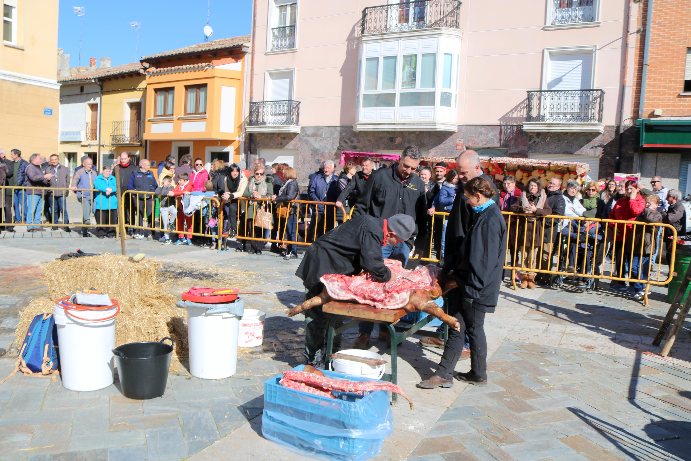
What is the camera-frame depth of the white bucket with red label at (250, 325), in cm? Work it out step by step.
Opposite edges: (253, 309), (249, 347)
Real size parallel to the image plane ~ 37.2 cm
Size in the image = sqrt((253 - 249)**2 + (347 - 309)**2) = 38 px
Focal length ~ 540 px
Distance from the camera = focal length * real size / size in the image = 540 * 37.2 / 38 = 528.6 cm
